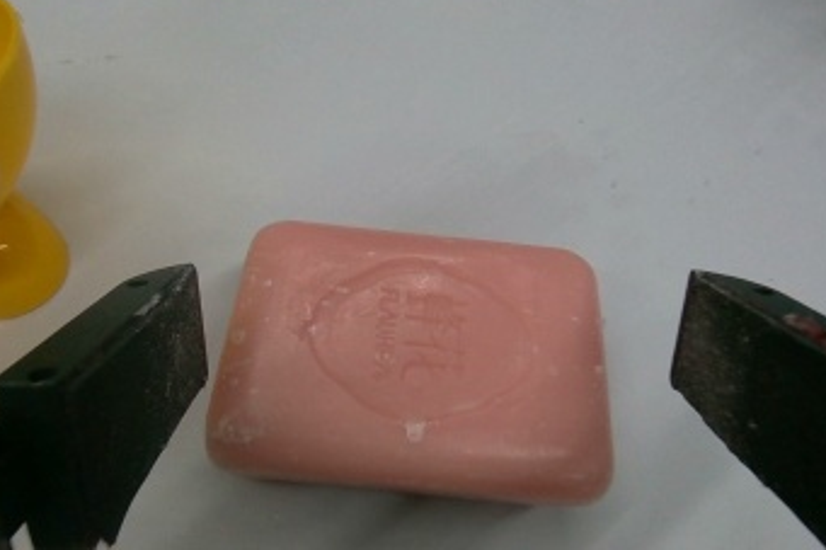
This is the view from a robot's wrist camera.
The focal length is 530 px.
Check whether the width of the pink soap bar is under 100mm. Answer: yes
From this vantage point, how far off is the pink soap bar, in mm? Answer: 98
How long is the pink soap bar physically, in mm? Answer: 72
